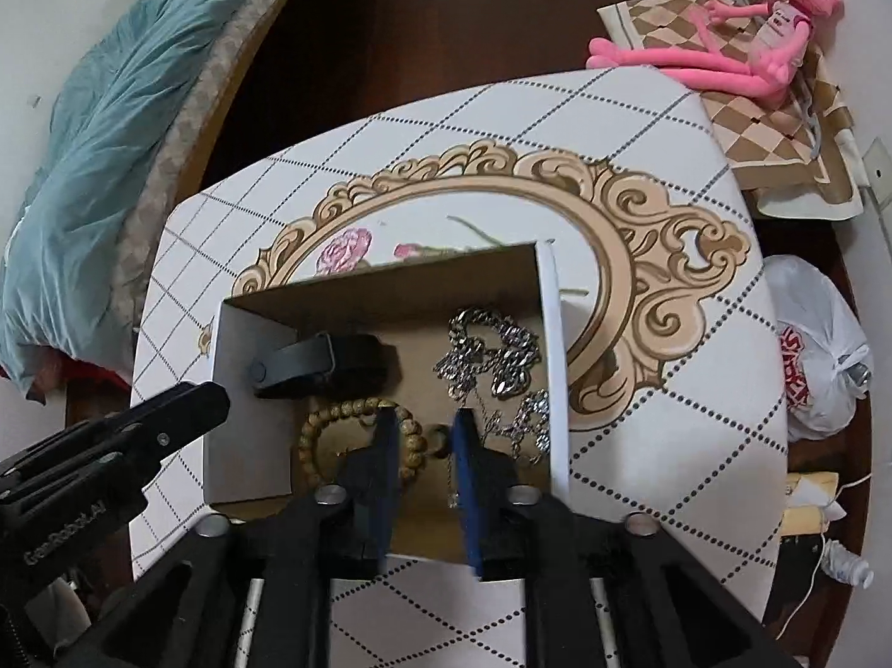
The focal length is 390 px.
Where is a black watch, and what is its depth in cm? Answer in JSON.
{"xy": [327, 369], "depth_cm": 19.2}
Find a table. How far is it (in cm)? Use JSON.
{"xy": [680, 397], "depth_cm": 16.3}
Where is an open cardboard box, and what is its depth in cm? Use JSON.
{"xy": [245, 416], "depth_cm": 20.8}
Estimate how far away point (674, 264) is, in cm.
17.9
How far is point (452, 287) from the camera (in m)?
0.18
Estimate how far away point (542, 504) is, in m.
0.07
